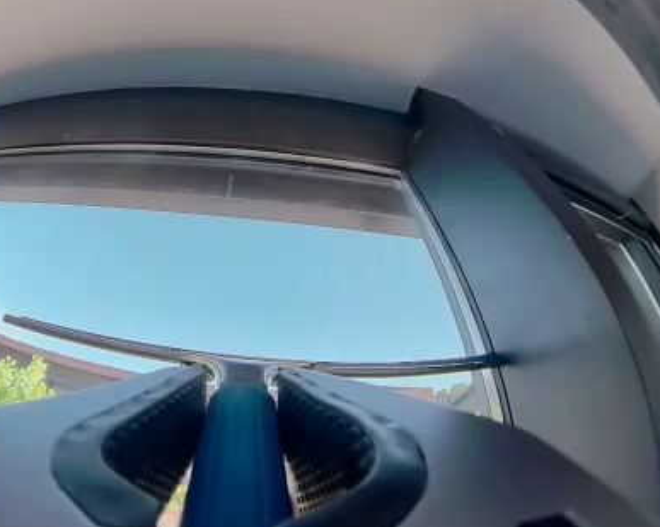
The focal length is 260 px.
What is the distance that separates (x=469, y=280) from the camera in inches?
10.90

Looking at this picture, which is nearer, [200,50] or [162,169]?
[200,50]

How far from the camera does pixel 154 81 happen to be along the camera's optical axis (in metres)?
0.26

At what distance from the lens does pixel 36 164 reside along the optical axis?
236mm

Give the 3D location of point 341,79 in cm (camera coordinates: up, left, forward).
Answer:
(25.8, -3.1, 32.2)

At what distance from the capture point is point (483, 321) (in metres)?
0.26

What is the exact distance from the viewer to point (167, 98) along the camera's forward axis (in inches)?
10.83

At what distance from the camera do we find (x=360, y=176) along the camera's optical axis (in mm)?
398

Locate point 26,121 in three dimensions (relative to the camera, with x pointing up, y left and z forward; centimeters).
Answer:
(24.4, 49.1, 19.3)

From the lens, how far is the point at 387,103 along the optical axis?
1.188ft

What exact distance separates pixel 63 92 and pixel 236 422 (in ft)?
1.71

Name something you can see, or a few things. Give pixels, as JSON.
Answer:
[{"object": "long narrow blade", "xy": [387, 369]}]

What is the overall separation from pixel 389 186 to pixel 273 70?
248 mm

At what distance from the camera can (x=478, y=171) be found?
0.898 feet

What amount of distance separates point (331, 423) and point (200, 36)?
409 mm

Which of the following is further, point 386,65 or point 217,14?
point 386,65

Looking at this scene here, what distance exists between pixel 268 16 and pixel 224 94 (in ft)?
0.41
